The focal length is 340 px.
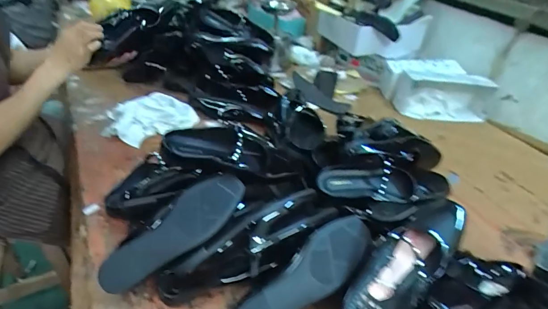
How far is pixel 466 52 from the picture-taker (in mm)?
1255

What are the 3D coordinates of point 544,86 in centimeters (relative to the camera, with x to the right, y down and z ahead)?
(77.7, -19.6, 96.5)

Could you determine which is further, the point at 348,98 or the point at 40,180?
the point at 348,98

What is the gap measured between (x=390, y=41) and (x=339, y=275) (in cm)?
91.1

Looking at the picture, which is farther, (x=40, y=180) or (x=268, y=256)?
(x=40, y=180)

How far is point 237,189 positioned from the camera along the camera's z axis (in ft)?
1.702

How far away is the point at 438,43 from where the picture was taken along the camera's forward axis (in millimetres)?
1262

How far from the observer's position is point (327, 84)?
119.0cm

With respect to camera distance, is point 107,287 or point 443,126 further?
point 443,126

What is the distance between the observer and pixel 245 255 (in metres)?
0.482

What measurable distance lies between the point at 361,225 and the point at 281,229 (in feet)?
0.407

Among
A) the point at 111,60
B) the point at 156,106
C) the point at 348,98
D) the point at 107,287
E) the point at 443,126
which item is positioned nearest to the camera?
the point at 107,287

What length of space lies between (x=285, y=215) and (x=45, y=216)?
609 millimetres

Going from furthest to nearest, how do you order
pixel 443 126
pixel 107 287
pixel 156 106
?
pixel 443 126 > pixel 156 106 > pixel 107 287

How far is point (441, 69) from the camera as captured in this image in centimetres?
116.0

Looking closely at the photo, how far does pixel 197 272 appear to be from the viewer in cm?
48.9

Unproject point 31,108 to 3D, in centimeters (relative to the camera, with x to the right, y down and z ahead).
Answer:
(-53.1, -10.1, 73.5)

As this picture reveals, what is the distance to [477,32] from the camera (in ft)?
3.919

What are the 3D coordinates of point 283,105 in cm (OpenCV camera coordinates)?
(2.6, -13.1, 90.6)

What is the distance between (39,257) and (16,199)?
67.3 cm

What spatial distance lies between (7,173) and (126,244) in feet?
1.485

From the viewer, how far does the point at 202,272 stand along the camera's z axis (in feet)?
1.608

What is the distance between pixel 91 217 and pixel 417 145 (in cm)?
64.0
